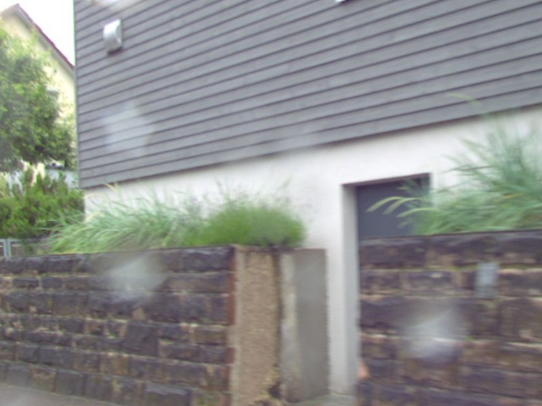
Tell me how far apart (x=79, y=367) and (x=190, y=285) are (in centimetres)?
186

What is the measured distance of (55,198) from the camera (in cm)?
1680

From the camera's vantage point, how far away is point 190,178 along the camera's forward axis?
8.45m

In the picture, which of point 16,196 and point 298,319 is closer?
point 298,319

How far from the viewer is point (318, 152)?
7.08 meters

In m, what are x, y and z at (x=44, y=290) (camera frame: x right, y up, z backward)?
(-2.49, -0.95, -7.94)

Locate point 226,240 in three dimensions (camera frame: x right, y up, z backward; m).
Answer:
(-0.41, -0.34, -6.60)

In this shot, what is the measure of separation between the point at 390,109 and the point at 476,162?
948mm

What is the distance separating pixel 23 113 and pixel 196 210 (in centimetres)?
1086

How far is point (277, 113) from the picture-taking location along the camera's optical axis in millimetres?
7384

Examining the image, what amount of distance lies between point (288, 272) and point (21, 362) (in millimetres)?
3602

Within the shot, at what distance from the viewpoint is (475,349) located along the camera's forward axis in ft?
14.0

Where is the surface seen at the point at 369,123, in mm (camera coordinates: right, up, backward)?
(919, 704, -6627)

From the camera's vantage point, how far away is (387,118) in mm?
6394

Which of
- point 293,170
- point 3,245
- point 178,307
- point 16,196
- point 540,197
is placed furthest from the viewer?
point 16,196

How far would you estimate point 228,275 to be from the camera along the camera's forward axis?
233 inches

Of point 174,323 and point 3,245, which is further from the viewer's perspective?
point 3,245

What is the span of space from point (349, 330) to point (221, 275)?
5.05 ft

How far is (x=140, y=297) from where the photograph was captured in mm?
6684

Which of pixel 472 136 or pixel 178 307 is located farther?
pixel 178 307

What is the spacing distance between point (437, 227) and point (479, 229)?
71 cm

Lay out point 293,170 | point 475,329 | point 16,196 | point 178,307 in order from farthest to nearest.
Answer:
point 16,196 → point 293,170 → point 178,307 → point 475,329

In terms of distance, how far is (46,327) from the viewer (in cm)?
774
